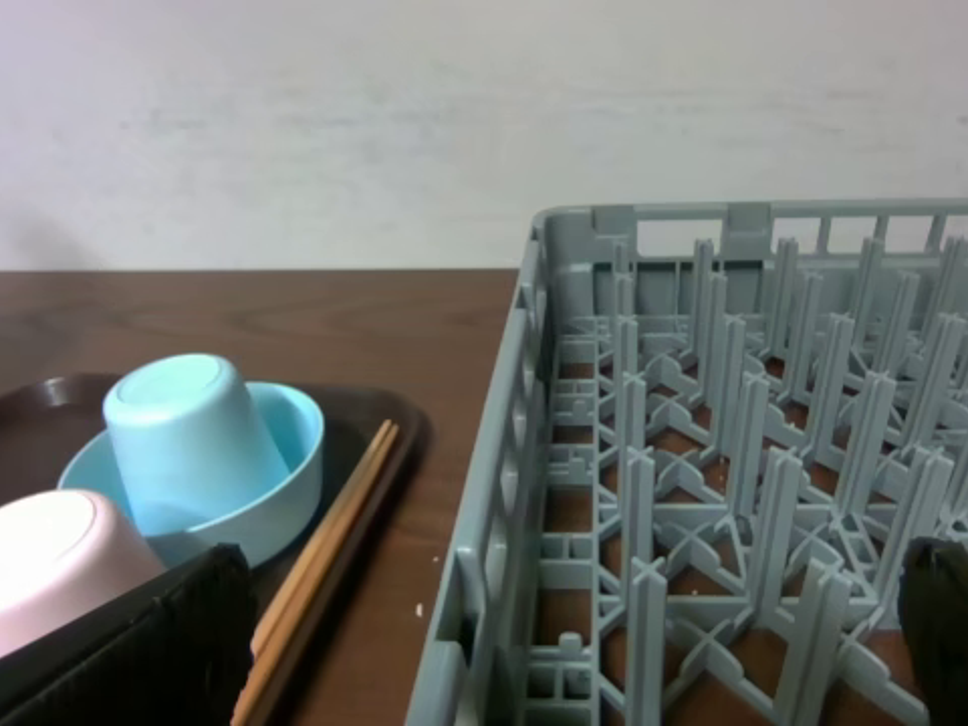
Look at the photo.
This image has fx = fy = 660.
Q1. Compared with the jaws, is the light-blue bowl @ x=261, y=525 on the left or the right?
A1. left

Q2. fingertips to the light-blue cup @ x=198, y=460 under 21 cm? Write 1 for yes and 0 for no.
A2. 0

